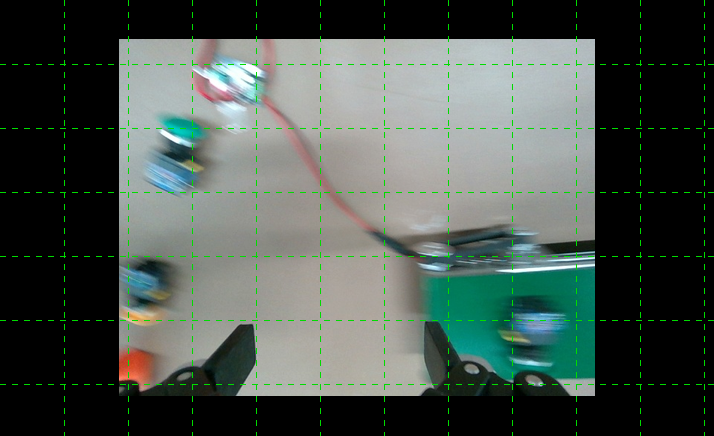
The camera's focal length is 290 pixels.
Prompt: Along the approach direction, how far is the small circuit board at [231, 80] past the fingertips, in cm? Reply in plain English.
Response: Something like 14.5 centimeters.

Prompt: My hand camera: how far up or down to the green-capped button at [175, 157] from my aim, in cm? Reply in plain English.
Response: Estimate: 11.7 centimeters up.

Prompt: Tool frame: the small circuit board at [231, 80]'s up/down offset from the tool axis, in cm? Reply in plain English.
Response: A correction of 19.4 centimeters up.

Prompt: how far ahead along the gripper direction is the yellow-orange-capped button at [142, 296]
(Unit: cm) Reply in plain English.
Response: 20.3 centimeters in the pointing direction.

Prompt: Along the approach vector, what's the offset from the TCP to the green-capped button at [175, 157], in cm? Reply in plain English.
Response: 15.5 centimeters.

